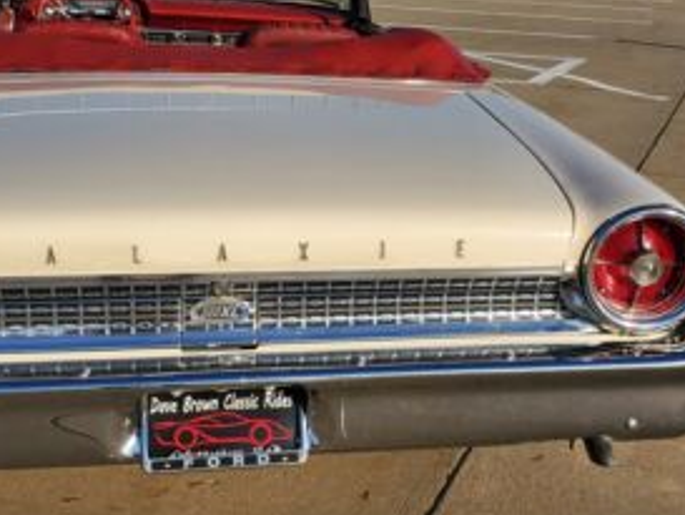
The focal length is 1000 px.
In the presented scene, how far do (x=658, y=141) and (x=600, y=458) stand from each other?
4937 mm

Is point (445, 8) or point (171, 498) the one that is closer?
point (171, 498)

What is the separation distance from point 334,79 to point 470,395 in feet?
3.99

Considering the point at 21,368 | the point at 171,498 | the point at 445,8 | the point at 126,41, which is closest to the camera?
the point at 21,368

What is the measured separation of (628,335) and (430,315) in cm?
43

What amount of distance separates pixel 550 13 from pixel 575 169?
46.1 feet

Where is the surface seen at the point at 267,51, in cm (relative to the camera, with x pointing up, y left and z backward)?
(62, 23, -299)

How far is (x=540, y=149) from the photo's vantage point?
2.40 metres

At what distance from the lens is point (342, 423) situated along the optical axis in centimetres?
206

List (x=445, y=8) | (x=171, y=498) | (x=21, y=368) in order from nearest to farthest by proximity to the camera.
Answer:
(x=21, y=368) < (x=171, y=498) < (x=445, y=8)

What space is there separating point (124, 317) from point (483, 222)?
74 cm

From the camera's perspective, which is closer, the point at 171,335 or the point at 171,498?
the point at 171,335

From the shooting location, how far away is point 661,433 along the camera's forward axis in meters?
2.18

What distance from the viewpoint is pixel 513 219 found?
204cm

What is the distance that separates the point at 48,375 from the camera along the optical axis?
6.47 feet

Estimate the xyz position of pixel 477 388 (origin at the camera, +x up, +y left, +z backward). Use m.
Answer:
(-0.27, -0.28, -2.06)

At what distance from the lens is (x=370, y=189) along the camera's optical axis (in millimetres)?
2047

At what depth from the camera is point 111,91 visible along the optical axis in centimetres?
264

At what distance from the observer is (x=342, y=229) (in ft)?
6.43

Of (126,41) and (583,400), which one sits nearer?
(583,400)

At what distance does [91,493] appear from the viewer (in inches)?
104

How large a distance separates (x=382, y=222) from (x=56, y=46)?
1393 millimetres

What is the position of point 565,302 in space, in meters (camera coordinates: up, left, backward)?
(-0.10, -0.48, -2.13)
